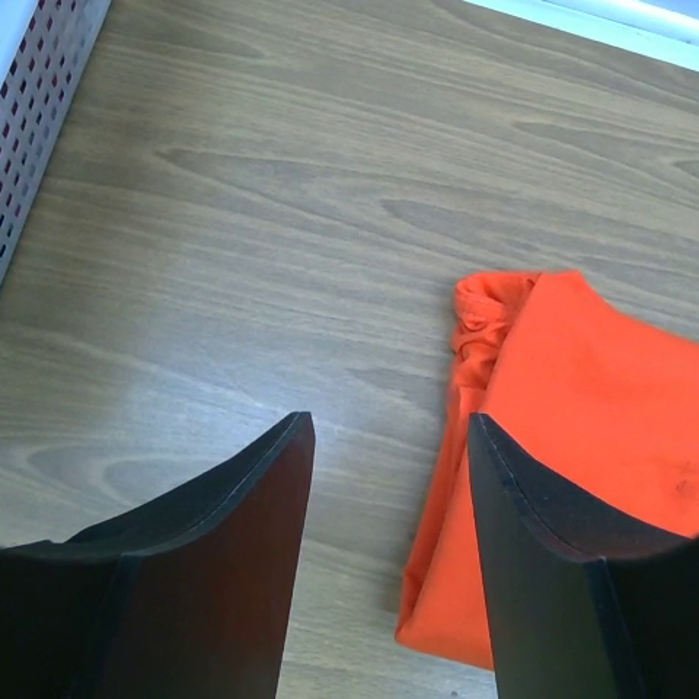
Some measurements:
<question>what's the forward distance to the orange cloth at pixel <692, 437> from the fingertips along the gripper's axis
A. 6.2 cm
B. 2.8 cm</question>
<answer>A</answer>
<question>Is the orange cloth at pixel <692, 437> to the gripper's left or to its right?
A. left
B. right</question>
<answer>B</answer>
